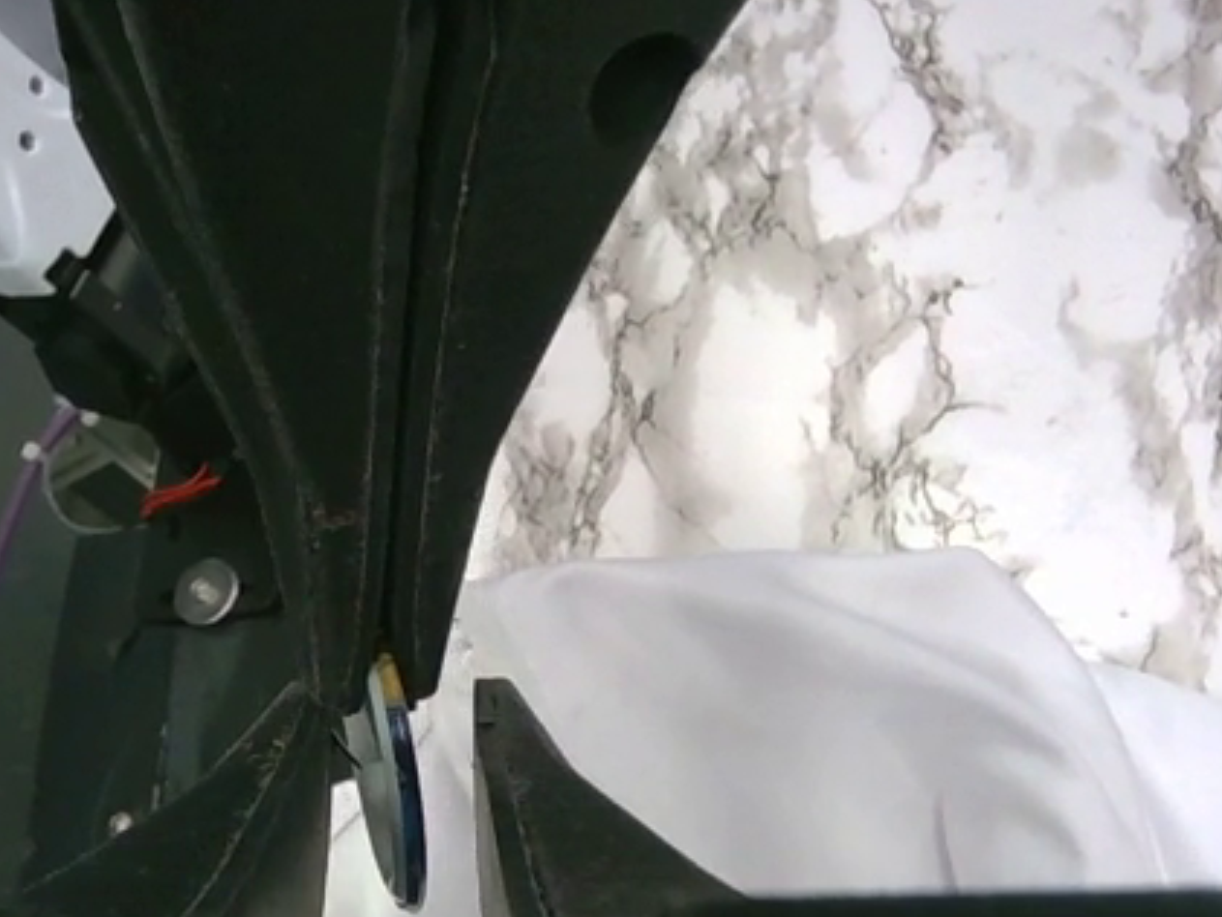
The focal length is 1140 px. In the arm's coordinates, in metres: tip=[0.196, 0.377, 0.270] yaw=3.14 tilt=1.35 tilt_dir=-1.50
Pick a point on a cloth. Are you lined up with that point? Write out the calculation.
Cloth: at (825, 724)
Going straight down, the gripper lands at: (402, 705)
Gap right in the picture ≈ 0.054 m
Gap up in the picture ≈ 0.038 m
Picture right, in the arm's axes = (cos(yaw), sin(yaw)) = (cos(3.14), sin(3.14)) = (-1.000, 0.002)
Picture up, in the arm's axes = (-sin(yaw), cos(yaw)) = (-0.002, -1.000)
Move = gap right × picture right + gap up × picture up = 0.054 × (-1.000, 0.002) + 0.038 × (-0.002, -1.000) = (-0.054, -0.038) m
New position = tip + move = (0.196, 0.377) + (-0.054, -0.038) = (0.142, 0.339) m
Length of the move = √((-0.054)² + (-0.038)²) = 0.066 m
Lined up (within 0.02 m)? 0.066 ≥ 0.02, so no
